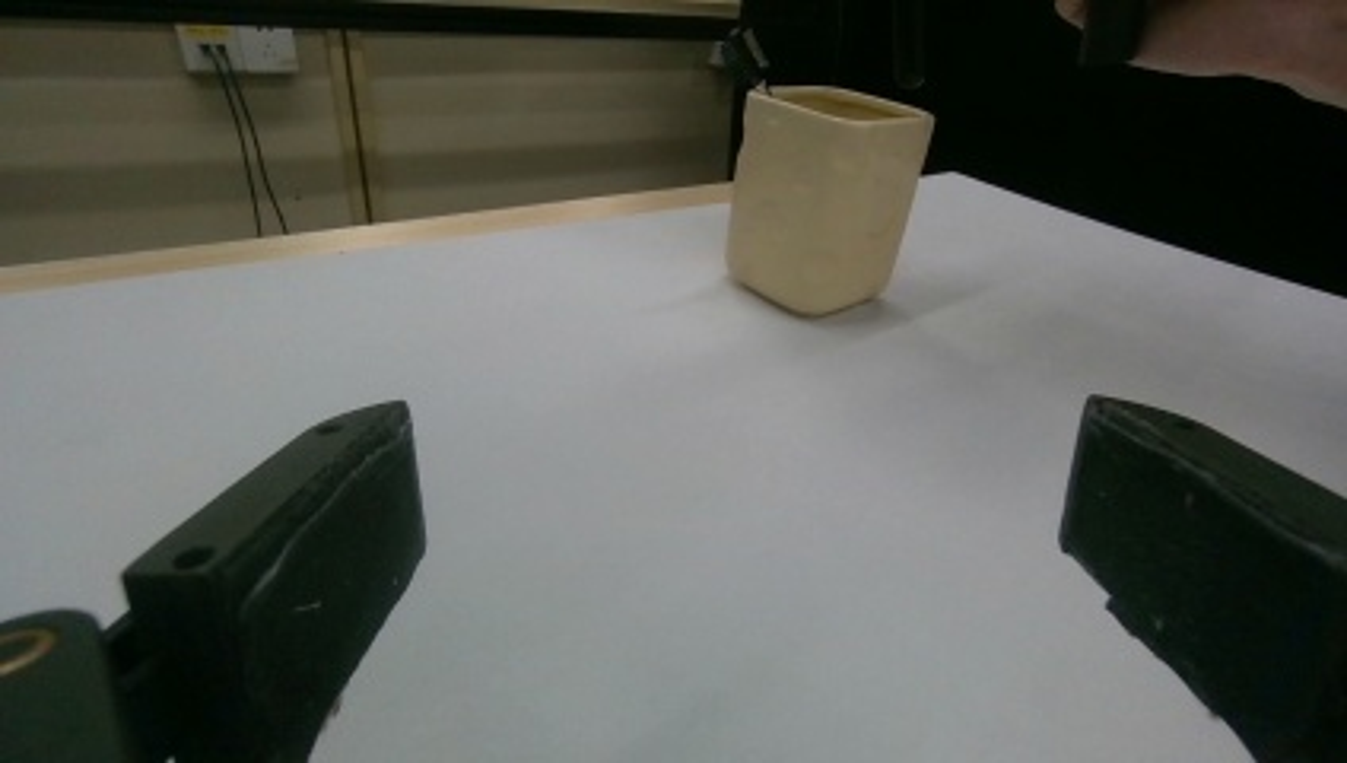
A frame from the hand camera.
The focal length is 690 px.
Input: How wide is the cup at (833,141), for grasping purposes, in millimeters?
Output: 96 millimetres
